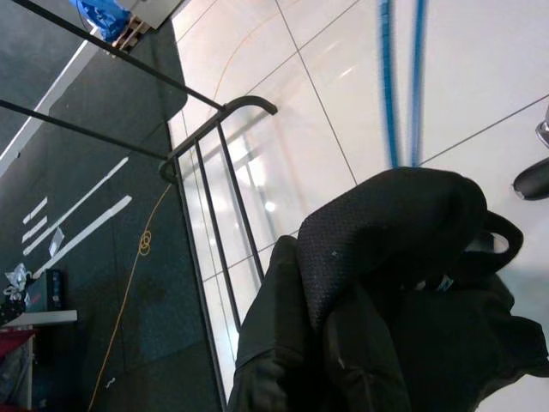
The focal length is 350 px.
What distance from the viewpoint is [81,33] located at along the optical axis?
0.781 m

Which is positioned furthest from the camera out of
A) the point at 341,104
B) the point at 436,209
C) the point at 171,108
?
the point at 171,108

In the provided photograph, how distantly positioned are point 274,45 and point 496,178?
802 mm

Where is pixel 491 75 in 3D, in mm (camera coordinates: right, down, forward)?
(466, -280, 749)

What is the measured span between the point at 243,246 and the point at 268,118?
1.361 ft

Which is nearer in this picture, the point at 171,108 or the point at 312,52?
the point at 312,52

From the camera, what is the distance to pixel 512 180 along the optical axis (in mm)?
687

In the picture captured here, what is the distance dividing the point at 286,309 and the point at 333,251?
15mm

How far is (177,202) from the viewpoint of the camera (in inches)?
49.51

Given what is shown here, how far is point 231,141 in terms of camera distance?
118.9 cm

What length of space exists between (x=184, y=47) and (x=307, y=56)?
2.228 ft

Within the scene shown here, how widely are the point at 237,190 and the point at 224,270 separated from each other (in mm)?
243

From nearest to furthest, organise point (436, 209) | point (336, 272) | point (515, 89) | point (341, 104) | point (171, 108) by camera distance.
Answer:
point (336, 272), point (436, 209), point (515, 89), point (341, 104), point (171, 108)

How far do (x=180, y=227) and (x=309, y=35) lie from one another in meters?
0.764

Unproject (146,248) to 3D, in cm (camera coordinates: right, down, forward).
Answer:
(-49.8, 16.5, 131.1)

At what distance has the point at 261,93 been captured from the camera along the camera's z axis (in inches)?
45.27

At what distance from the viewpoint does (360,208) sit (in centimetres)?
8.0

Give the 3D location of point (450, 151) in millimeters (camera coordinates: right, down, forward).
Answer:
(383, -118, 764)

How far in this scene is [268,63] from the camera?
3.807 ft

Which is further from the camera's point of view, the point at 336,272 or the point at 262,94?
the point at 262,94

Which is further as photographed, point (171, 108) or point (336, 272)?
point (171, 108)

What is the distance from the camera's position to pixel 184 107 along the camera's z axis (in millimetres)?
1375

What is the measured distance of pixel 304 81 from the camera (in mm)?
1053
